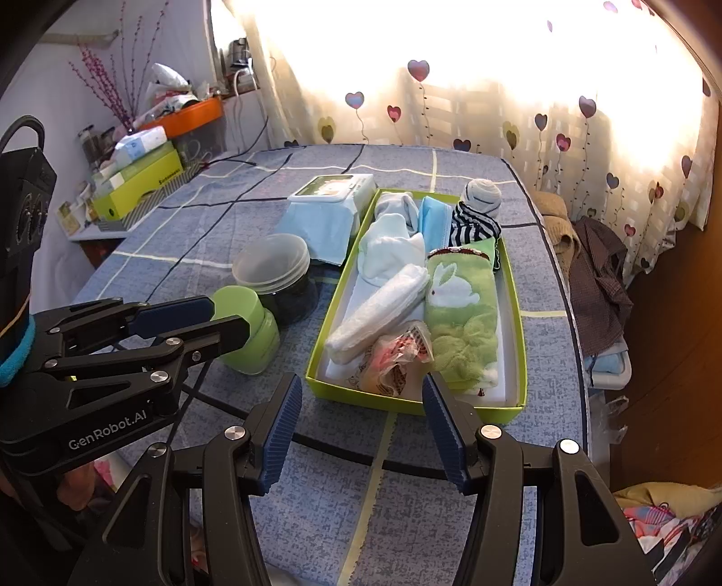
Give me the depth of the green rabbit towel at (460, 311). ~0.196 metres
depth of the crinkly pink packet at (397, 356) ~0.175 metres
Please compute the straight-line distance between the striped sock at (474, 230) and the crinkly pink packet at (397, 356). ~0.171 metres
From the camera's point of view, is the striped sock at (474, 230) more than 0.54 metres away? Yes or no? no
From the camera, how far is the rolled sock at (483, 194)? ~0.255 metres
Are the camera and the spot at (260, 160) separated by more than 1 metre? Yes or no? no
For this image, determine the depth of the lime green tray at (514, 316). ~0.205 metres
Work out how far the blue mask at (433, 219) is from the camera's viewpoint. ~0.269 metres
